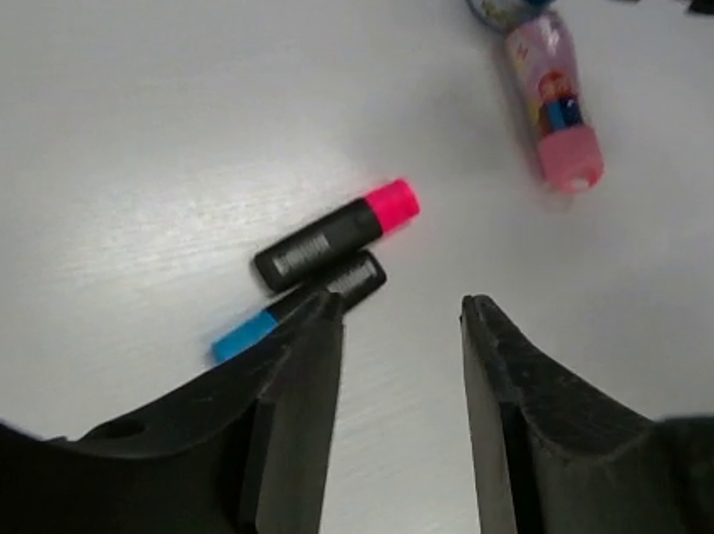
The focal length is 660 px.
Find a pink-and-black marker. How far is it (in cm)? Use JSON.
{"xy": [374, 215], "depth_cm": 38.2}
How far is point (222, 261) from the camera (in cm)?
34.7
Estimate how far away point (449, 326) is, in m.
0.40
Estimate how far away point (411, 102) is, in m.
0.44
